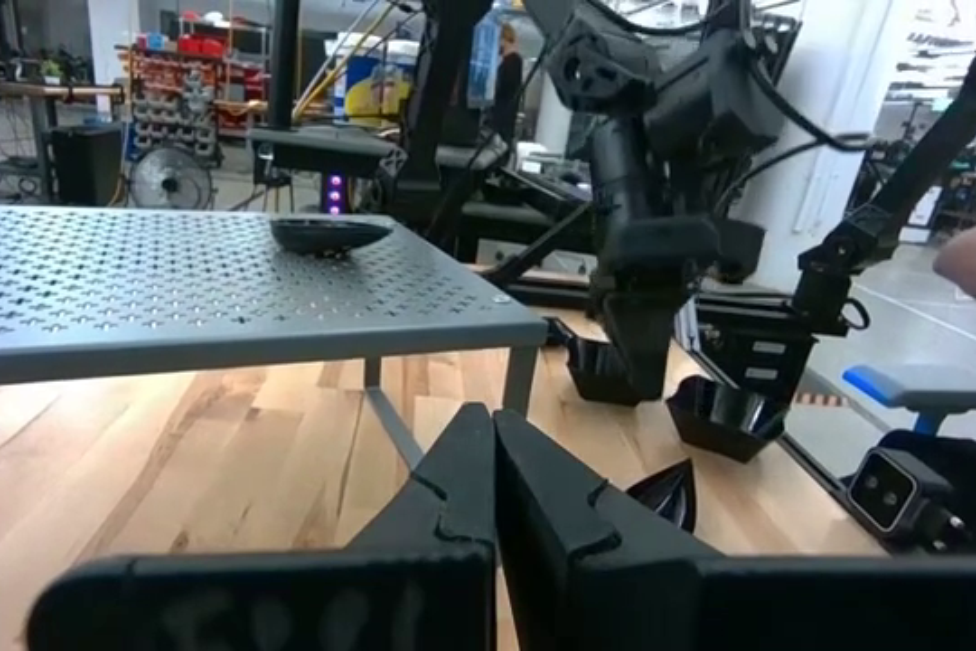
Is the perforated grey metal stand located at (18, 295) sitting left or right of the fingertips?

Left.

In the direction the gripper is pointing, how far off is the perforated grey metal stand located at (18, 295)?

Approx. 12.7 cm.

